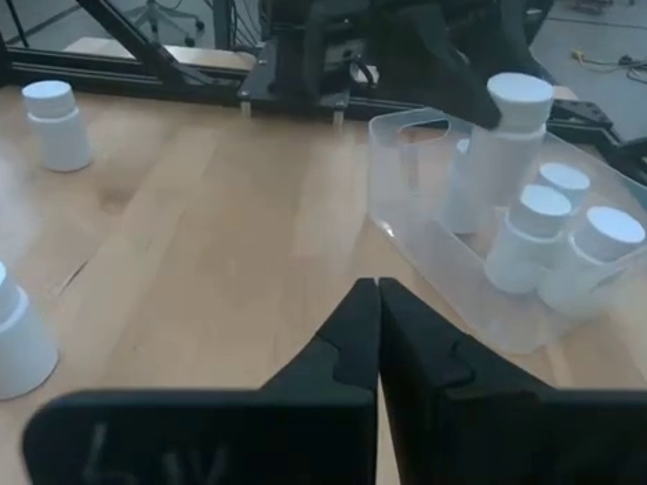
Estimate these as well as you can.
Question: How wide do my fingers need to spread to hold the white cap at (520, 93)? Use cm.
Answer: 3.1 centimetres

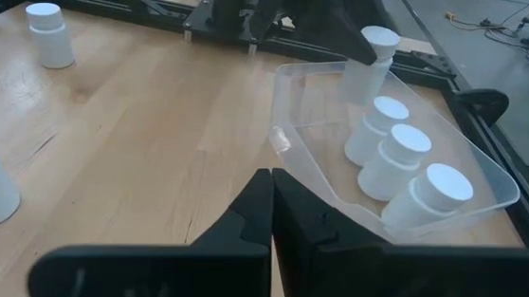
Question: How wide do my fingers need to spread to hold the bottle at (45, 20)? Use cm.
Answer: 3.8 centimetres

